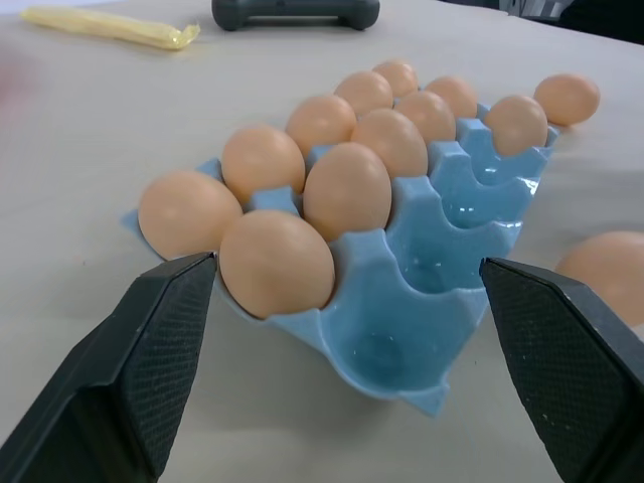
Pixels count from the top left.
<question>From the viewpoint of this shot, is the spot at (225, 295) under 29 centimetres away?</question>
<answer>yes</answer>
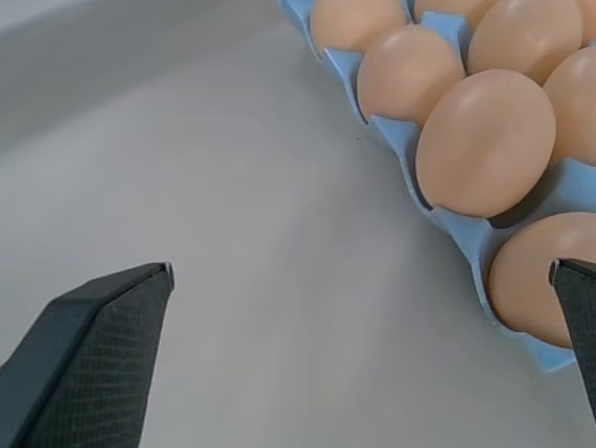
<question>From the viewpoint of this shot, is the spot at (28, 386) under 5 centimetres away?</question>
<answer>no</answer>
